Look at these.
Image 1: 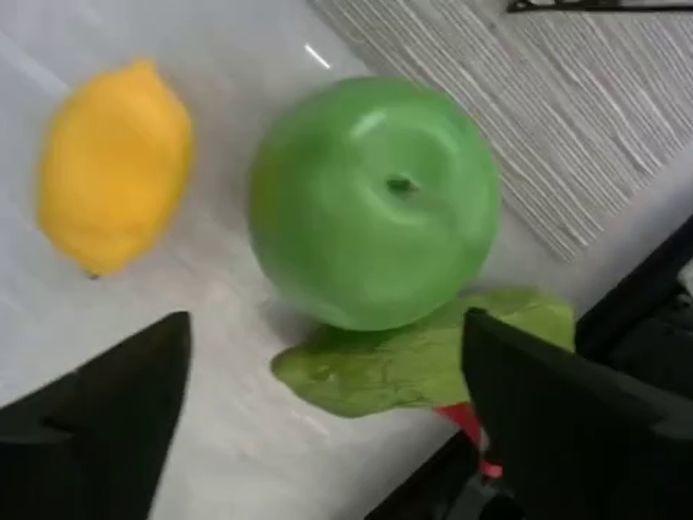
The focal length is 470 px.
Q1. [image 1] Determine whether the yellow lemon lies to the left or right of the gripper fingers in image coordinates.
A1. Left.

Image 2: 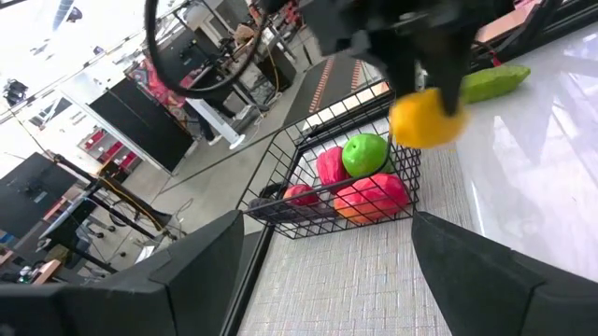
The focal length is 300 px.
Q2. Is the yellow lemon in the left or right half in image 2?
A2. Right.

